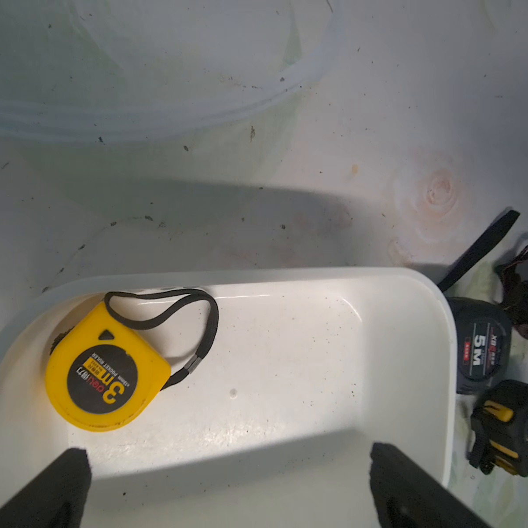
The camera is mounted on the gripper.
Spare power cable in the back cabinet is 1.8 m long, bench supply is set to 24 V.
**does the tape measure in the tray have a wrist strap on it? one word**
Yes

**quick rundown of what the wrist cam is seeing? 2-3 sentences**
A white tray sits on a pale, floral-patterned surface with dark specks scattered over it. A yellow tape measure with a dark strap lies in the left side of the tray. Outside the tray on the right are a black tape measure marked 5M and other dark items, one with yellow parts.

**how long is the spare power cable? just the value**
1.8 m

**From this vantage point, how far off is the yellow tape measure @ (106, 370)? Answer in a sentence.**
The yellow tape measure @ (106, 370) is at a depth of 156 mm.

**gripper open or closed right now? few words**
It's open

**Left/right offset of the yellow tape measure @ (106, 370) with respect to the end effector? Answer in a sentence.**
Measured sideways from the fingers, the position of the yellow tape measure @ (106, 370) is 65 mm left.

